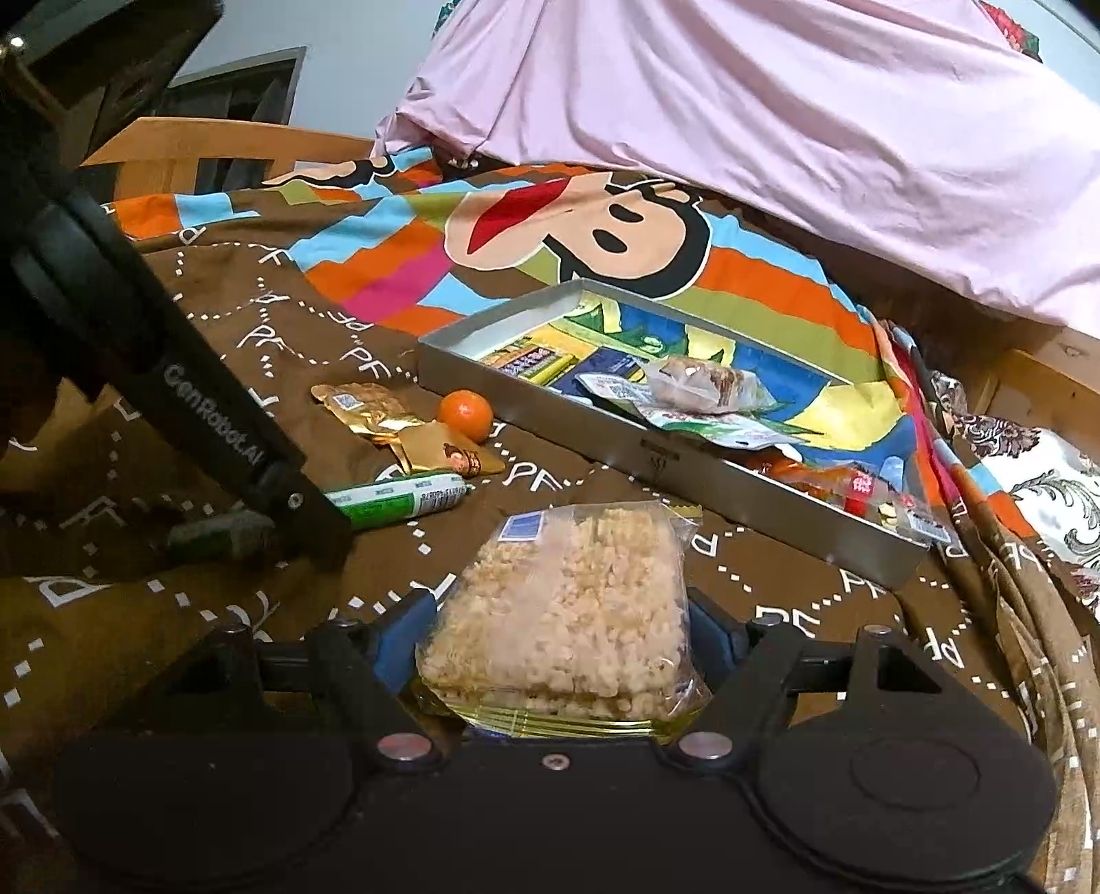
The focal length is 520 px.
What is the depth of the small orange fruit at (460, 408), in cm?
31.6
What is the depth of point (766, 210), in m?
0.63
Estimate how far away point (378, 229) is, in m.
0.45
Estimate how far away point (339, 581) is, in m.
0.17
